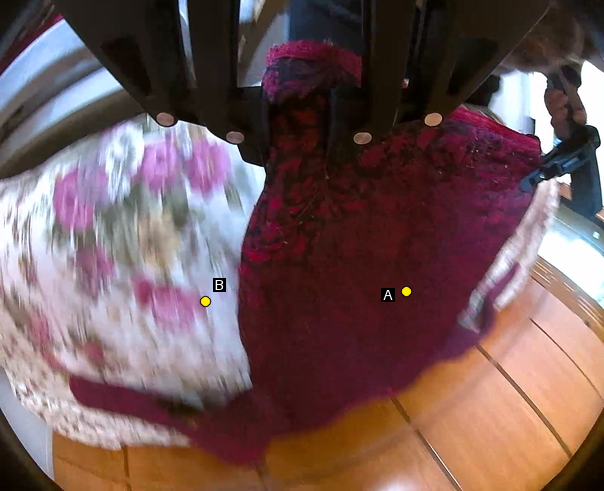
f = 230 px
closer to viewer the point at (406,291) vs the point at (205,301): The point at (205,301)
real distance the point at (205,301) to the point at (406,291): 20.7 centimeters
